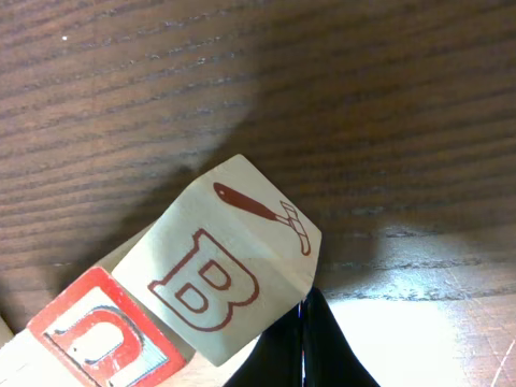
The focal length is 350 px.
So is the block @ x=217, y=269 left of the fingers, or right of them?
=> Left.
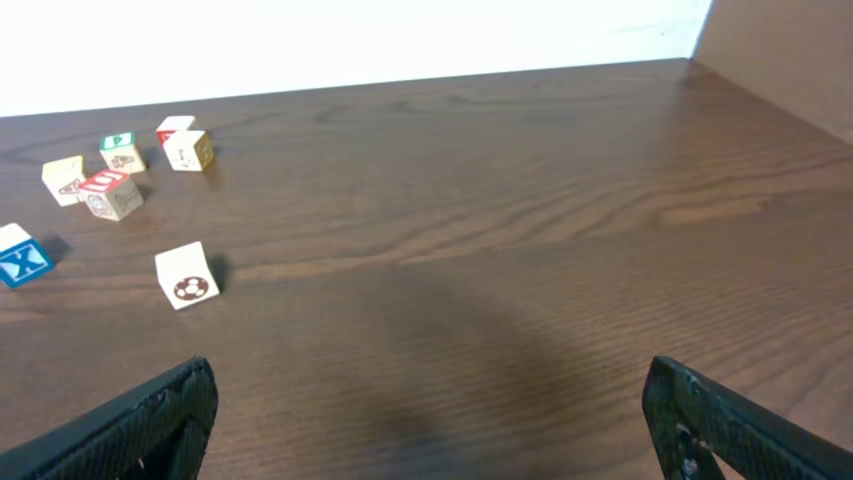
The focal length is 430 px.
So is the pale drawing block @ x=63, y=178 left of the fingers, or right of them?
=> Left.
